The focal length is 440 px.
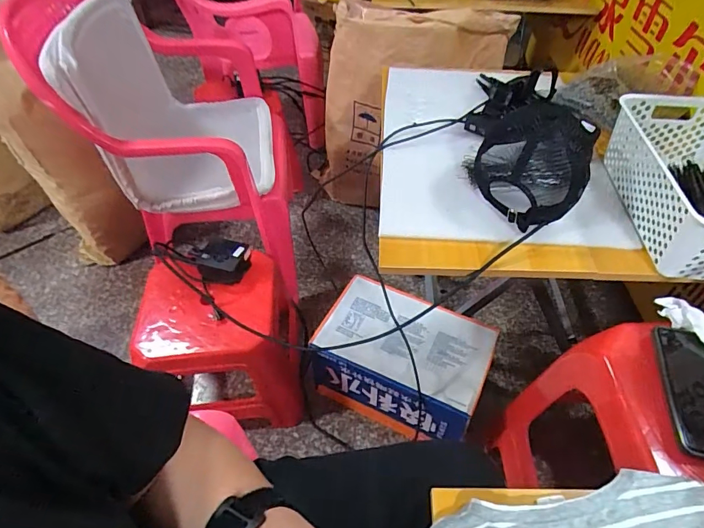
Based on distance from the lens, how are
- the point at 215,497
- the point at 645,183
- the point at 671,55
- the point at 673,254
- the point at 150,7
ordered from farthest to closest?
the point at 150,7
the point at 671,55
the point at 645,183
the point at 673,254
the point at 215,497

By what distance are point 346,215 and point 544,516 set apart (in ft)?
3.60

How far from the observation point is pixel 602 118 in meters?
0.78

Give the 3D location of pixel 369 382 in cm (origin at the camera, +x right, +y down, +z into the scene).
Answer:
(3.5, 22.6, 84.4)

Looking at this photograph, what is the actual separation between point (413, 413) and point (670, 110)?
68.9 centimetres

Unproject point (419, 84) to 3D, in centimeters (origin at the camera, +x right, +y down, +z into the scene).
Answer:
(14.4, -37.8, 92.4)

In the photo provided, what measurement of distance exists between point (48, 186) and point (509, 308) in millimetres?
1174

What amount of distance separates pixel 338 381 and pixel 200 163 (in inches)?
21.59

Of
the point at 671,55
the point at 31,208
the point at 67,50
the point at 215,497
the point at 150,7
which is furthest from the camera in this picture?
the point at 150,7

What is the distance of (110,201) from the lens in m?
1.06

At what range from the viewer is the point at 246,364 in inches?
31.54

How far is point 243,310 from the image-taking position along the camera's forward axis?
827 millimetres

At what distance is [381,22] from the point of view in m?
1.00

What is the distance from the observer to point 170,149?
0.78 metres

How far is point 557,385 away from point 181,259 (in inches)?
28.04

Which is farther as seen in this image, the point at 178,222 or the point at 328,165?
the point at 328,165

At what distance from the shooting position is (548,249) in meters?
0.62

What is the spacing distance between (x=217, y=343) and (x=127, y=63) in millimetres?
649

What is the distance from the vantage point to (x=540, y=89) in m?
0.85

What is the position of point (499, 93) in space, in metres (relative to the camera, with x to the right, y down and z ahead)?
(0.255, -0.293, 0.746)

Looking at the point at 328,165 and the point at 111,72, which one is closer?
the point at 111,72

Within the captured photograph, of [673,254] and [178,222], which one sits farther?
[178,222]

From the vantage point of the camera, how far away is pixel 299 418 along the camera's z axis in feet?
3.16
